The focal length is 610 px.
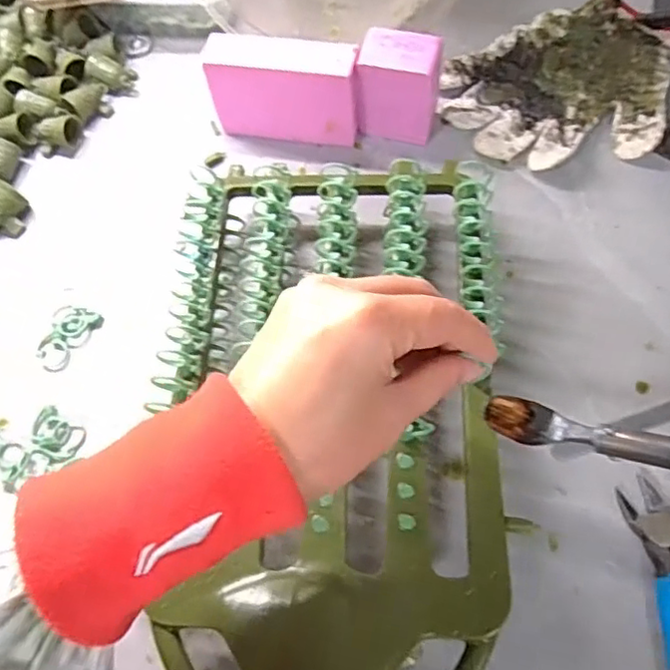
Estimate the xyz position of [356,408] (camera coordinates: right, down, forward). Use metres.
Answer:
(0.008, 0.028, 0.231)

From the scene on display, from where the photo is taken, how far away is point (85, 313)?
16.61 inches

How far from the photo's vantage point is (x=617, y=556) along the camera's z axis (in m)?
0.33

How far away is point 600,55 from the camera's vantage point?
1.606 feet

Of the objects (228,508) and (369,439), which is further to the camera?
(369,439)

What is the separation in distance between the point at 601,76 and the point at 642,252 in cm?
15.9

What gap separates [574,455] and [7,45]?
548mm

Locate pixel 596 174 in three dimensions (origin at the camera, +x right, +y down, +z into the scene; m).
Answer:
(0.190, -0.116, 0.447)

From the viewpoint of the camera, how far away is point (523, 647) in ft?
1.05

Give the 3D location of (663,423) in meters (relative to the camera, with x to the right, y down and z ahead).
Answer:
(0.196, 0.053, 0.367)

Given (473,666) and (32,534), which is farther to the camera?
(473,666)

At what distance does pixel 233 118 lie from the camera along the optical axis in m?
0.47

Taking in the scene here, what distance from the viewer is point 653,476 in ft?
1.16

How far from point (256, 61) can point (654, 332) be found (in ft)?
1.05

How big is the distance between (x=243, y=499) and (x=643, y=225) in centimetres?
35.2

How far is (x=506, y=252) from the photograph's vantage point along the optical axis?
1.387 feet

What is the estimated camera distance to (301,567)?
29.8 centimetres

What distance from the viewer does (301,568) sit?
298 millimetres

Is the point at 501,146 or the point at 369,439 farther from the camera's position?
the point at 501,146

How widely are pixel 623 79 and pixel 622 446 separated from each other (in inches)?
12.83

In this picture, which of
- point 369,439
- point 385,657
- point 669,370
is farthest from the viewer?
point 669,370

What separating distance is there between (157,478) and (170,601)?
0.11 metres

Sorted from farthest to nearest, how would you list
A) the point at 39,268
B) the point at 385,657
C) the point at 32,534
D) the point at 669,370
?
1. the point at 39,268
2. the point at 669,370
3. the point at 385,657
4. the point at 32,534
